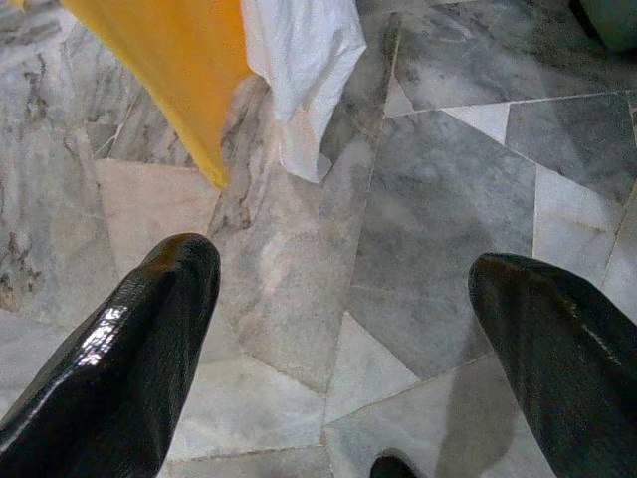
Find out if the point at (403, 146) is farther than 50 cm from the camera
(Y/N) Y
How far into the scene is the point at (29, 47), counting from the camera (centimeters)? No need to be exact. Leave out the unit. 114
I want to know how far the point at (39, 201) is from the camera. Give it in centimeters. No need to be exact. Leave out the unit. 94
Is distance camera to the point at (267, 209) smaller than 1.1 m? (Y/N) Y
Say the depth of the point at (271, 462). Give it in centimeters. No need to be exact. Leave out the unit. 67
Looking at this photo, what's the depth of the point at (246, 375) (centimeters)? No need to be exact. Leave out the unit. 72
